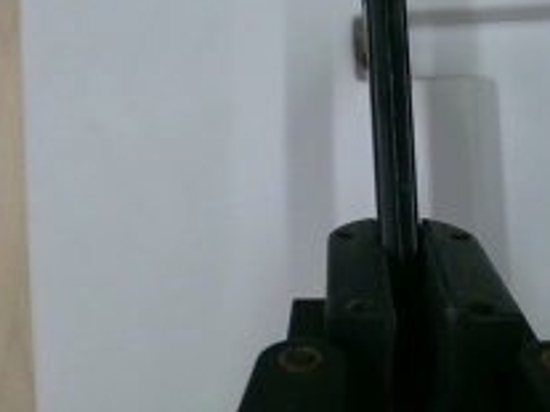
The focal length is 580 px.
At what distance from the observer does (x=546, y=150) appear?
266 mm

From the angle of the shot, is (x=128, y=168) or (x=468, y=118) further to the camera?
(x=128, y=168)

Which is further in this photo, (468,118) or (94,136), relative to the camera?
(94,136)

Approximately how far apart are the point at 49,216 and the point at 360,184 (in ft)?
0.51

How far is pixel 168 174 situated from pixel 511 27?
182 mm

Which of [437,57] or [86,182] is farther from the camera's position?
[86,182]

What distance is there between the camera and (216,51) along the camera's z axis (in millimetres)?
293

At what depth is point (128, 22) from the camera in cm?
29.9

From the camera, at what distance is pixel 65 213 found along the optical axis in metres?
0.30

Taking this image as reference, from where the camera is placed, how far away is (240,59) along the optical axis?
29.1 centimetres

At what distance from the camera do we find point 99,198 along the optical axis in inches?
11.67

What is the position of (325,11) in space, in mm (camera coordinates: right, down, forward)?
(26, -96, 287)

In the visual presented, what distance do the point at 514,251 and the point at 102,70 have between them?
0.721 ft

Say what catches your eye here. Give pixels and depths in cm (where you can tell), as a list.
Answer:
- thin handle (389,91)
- white lid (176,171): 29.3 cm

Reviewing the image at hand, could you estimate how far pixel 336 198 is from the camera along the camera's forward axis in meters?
0.28

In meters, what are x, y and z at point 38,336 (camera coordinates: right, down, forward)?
(-0.115, 0.064, 0.297)

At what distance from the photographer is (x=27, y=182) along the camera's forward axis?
0.30 metres

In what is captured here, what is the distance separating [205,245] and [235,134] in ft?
0.19
